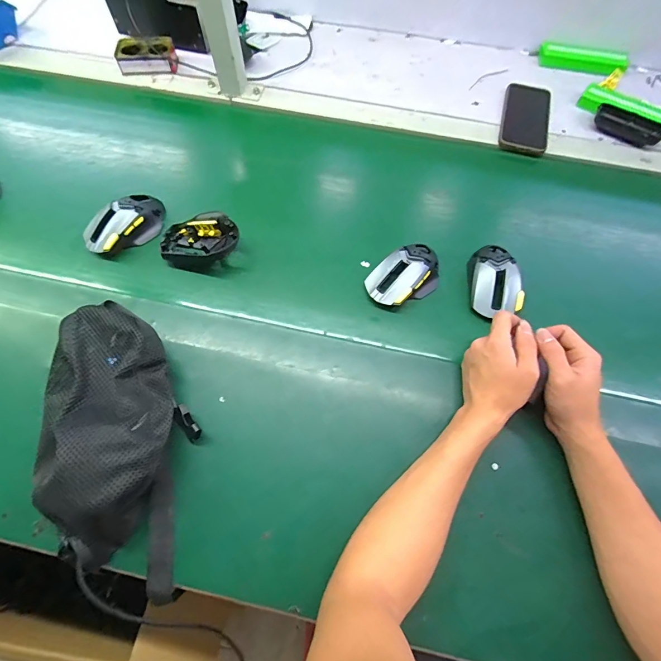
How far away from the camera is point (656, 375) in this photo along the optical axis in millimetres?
883

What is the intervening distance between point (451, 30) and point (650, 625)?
3.114ft

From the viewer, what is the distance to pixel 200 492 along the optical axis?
0.419 metres

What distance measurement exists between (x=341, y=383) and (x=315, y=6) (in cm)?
77.1

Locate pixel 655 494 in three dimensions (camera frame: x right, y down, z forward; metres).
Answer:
(0.373, 0.188, 0.430)

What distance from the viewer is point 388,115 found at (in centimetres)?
66.0

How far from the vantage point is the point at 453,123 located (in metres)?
0.650

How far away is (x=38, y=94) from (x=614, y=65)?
101.9 cm

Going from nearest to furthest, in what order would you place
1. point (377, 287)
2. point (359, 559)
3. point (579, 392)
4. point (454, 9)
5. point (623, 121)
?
point (359, 559) < point (579, 392) < point (377, 287) < point (623, 121) < point (454, 9)

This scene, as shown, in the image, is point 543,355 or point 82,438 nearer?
point 82,438

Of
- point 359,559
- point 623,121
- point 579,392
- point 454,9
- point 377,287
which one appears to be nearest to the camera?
point 359,559

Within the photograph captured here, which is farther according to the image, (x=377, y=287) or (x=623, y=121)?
(x=623, y=121)

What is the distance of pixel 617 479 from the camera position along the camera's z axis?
14.50 inches

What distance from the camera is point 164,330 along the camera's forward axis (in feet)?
1.586

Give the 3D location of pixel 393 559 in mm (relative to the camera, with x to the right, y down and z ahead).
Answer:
(58, 210, 343)

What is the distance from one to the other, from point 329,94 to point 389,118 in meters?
0.119

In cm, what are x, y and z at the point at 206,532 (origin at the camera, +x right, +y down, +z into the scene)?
(-13.4, 21.9, 40.5)

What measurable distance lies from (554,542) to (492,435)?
130 millimetres

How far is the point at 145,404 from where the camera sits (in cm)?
40.5

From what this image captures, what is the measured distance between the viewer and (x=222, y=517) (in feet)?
1.360

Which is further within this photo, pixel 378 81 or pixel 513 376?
pixel 378 81

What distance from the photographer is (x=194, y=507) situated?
41.2 cm

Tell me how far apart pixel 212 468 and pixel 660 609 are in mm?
447
